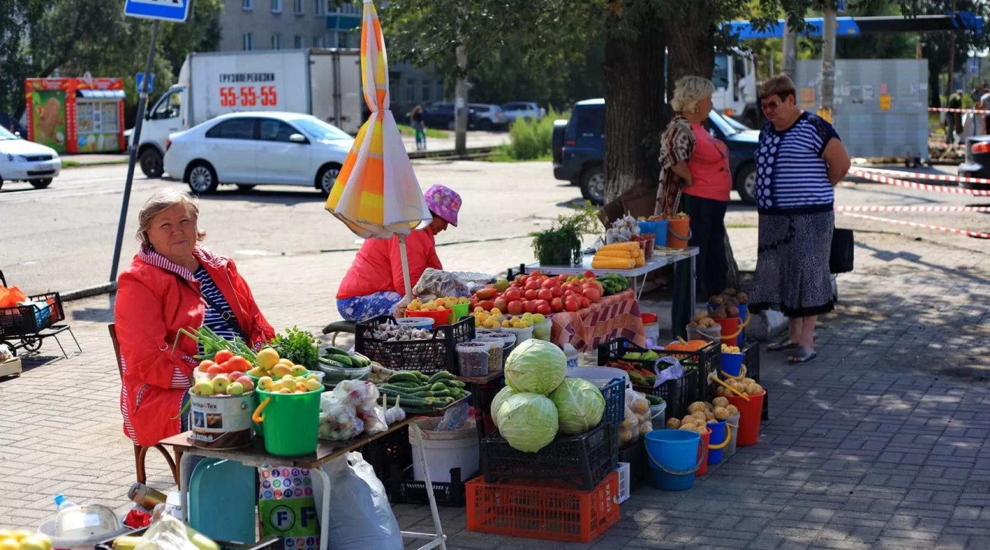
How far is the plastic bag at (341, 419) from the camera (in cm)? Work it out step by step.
Edges: (330, 395), (330, 440)
Physical size ≈ 16.3 cm
Apparent size = 440 - 395 = 45 px
Focal length ≈ 1110 px
Depth = focal length · physical size / apparent size = 1110 · 16.3 / 45 = 402.1 cm
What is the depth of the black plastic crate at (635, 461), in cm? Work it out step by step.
Edges: (642, 437), (632, 494)
Physical size ≈ 29.3 cm
Apparent size = √((642 - 632)² + (494 - 437)²) = 58 px
Depth = focal length · physical size / apparent size = 1110 · 29.3 / 58 = 560.7 cm
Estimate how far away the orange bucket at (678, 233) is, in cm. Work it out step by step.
Edges: (678, 214), (678, 248)
Physical size ≈ 25.7 cm
Apparent size = 248 - 214 = 34 px
Depth = focal length · physical size / apparent size = 1110 · 25.7 / 34 = 839.0 cm
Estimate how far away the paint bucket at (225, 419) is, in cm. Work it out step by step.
Edges: (189, 420), (252, 421)
Physical size ≈ 21.8 cm
Apparent size = √((252 - 189)² + (421 - 420)²) = 63 px
Depth = focal length · physical size / apparent size = 1110 · 21.8 / 63 = 384.1 cm
